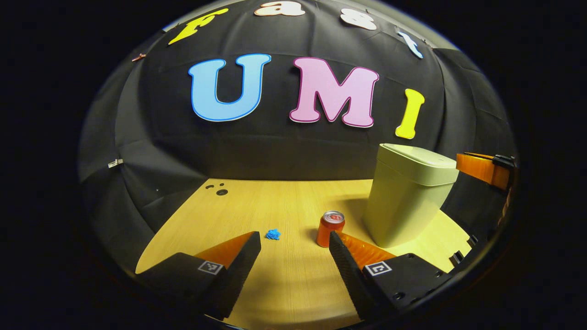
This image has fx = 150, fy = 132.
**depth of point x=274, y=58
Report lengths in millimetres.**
400mm

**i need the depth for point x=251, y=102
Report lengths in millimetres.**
480mm

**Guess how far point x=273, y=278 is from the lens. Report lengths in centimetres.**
24.1cm

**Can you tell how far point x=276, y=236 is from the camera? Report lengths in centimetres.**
36.9cm

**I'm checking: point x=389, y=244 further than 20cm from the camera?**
yes

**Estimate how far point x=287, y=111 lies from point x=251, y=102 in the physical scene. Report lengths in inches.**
5.6in

